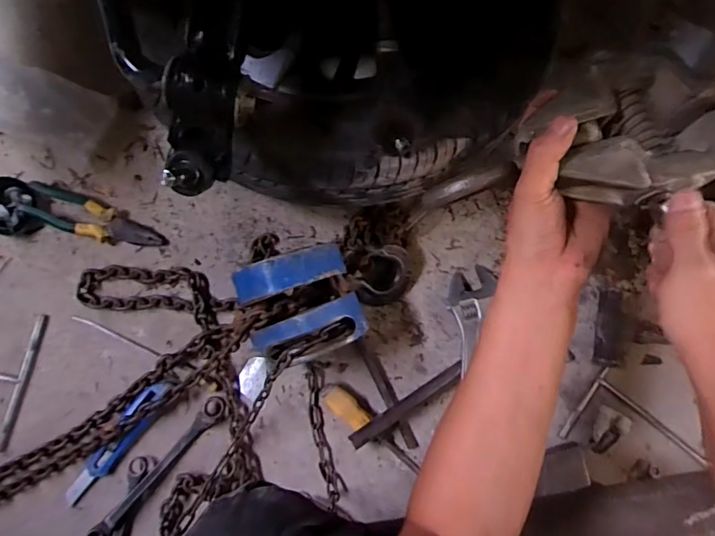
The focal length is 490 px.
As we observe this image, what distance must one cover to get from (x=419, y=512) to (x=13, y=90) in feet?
2.742

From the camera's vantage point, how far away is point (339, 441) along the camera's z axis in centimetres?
67.6

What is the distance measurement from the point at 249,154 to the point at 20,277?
413 mm

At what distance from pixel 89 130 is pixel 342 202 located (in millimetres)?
396

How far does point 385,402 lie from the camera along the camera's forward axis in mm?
674

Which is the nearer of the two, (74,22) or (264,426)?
(264,426)

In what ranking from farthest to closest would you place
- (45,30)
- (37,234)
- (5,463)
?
1. (45,30)
2. (37,234)
3. (5,463)

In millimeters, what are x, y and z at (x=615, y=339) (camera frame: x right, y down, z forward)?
(362, 101, 683)

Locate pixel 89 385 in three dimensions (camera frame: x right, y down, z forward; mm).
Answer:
(-368, 162, 668)

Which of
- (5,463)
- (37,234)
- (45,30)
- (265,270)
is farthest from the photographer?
(45,30)

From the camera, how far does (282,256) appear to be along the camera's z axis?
565 millimetres

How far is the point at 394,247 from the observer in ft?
2.215

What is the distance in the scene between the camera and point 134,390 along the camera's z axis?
0.661 meters

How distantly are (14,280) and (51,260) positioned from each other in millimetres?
62

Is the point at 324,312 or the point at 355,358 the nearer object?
the point at 324,312

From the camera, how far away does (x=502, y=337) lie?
1.206 ft

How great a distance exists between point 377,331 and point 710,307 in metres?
0.437

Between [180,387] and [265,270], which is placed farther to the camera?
[180,387]

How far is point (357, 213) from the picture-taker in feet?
2.318

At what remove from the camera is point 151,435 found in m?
0.660

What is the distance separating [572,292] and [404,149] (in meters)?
0.194

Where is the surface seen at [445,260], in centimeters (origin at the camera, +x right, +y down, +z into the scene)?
(12.9, -1.1, 71.6)

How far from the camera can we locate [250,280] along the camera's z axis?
573 mm
